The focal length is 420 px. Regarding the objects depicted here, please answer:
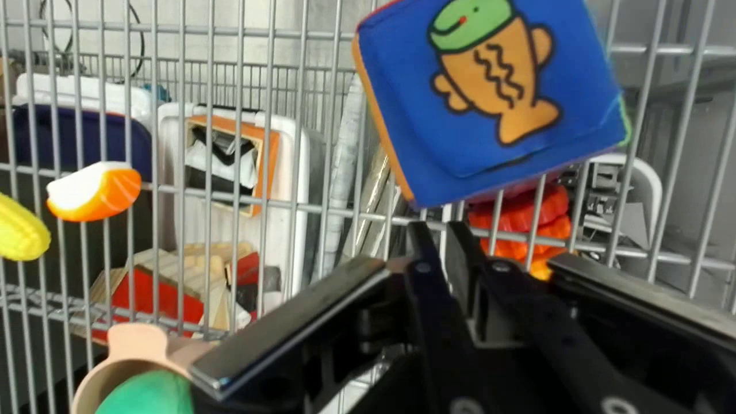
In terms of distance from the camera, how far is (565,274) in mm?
121

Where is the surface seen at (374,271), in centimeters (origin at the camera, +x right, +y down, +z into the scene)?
(0.2, 1.8, 12.2)

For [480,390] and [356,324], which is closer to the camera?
[480,390]

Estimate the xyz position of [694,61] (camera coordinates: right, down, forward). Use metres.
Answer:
(0.160, -0.072, 0.207)

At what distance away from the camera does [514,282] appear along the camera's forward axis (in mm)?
119

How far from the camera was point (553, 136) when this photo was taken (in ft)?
0.471

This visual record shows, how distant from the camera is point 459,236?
0.512 ft

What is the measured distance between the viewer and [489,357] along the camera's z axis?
9.1cm

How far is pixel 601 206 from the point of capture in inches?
26.00

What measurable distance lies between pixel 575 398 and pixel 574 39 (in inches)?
4.49

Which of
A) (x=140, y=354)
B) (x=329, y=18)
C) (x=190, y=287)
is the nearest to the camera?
(x=140, y=354)

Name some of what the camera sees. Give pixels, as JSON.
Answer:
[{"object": "wire shelf", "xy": [270, 202]}]

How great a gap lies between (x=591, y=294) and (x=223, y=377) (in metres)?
0.094

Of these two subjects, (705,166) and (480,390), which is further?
(705,166)

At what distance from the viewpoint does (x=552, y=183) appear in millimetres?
607

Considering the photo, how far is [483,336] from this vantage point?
0.129 meters

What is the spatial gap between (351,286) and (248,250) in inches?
25.79

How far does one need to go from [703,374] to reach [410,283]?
2.65 inches
